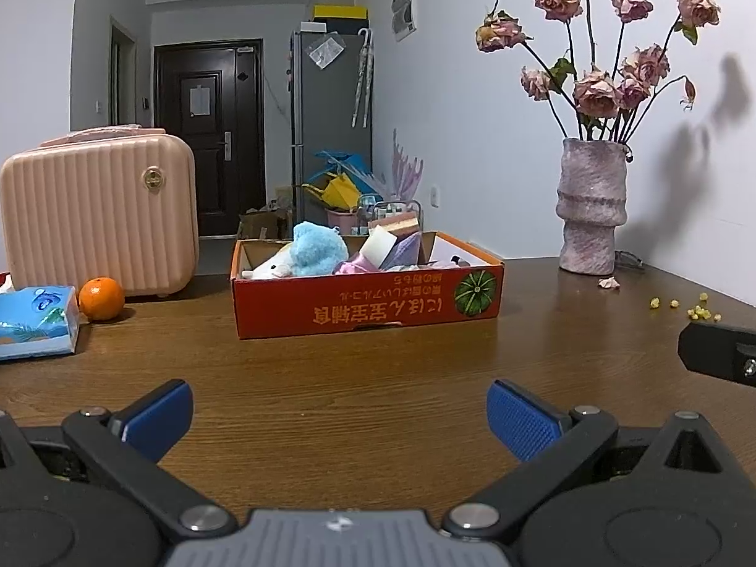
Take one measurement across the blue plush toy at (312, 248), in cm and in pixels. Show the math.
Actual span ≈ 7.2 cm
Edges: (289, 249), (346, 247)
Span in the image = √((346 - 289)² + (249 - 247)²) = 57 px
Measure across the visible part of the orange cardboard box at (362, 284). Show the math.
Actual span ≈ 32.1 cm
Edges: (232, 290), (503, 278)
Span in the image = √((503 - 232)² + (290 - 278)²) = 271 px
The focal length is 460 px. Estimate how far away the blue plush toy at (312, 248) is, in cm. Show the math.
Distance from the camera = focal length × actual span / span in the image = 460 × 7.2 / 57 = 58.1 cm
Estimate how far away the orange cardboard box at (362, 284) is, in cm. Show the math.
Distance from the camera = focal length × actual span / span in the image = 460 × 32.1 / 271 = 54.5 cm
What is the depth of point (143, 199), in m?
0.59
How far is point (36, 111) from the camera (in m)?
2.28
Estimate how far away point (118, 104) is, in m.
3.58
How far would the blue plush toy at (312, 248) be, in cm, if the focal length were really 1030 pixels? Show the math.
Distance from the camera = focal length × actual span / span in the image = 1030 × 7.2 / 57 = 130.1 cm
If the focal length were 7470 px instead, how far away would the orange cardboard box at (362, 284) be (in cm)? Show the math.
Distance from the camera = focal length × actual span / span in the image = 7470 × 32.1 / 271 = 884.8 cm
